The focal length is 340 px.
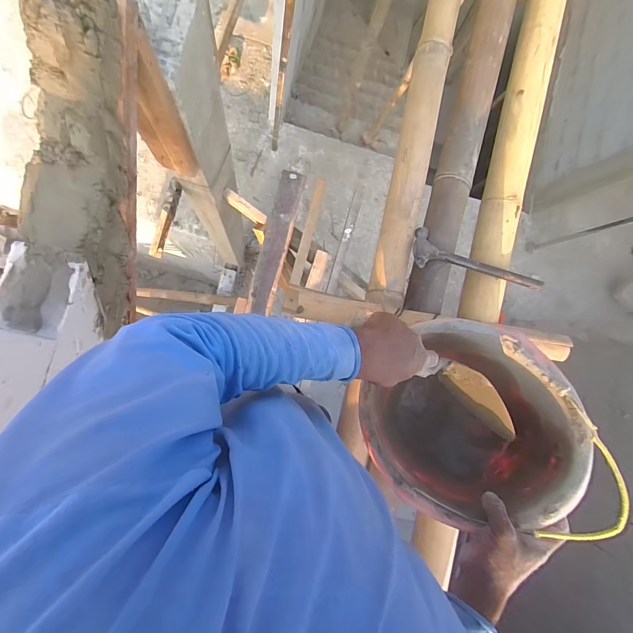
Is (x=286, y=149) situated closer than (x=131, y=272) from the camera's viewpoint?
No

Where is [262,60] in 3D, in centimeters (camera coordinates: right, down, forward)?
(-37.7, -179.5, 228.3)

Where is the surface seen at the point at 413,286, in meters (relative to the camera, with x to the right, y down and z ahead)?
(0.198, -0.063, 0.705)

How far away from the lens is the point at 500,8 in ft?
2.270

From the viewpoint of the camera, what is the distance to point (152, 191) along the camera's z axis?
2305 millimetres

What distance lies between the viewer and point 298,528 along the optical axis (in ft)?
0.521

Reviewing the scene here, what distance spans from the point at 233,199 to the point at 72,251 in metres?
0.852

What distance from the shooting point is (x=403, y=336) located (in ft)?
1.297

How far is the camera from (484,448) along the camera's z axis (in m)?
0.641

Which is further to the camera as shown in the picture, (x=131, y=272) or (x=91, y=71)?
(x=131, y=272)

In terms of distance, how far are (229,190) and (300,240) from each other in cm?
32.3

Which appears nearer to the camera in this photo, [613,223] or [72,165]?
[72,165]

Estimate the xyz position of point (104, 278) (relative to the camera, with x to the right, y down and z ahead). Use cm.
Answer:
(-35.4, -6.4, 54.4)

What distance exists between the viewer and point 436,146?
28.85 inches

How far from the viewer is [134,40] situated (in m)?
0.445

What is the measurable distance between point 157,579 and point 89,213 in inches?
20.40

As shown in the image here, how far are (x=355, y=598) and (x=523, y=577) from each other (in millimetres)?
381

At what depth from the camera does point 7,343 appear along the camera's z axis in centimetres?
36.8

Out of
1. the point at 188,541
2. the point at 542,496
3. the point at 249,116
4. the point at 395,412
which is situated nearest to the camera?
the point at 188,541

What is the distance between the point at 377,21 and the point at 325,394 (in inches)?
71.86

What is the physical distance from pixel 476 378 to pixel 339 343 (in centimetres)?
21.8

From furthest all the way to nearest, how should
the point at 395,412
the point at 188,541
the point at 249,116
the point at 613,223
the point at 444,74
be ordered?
the point at 249,116
the point at 613,223
the point at 444,74
the point at 395,412
the point at 188,541

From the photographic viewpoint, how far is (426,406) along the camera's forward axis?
2.150ft
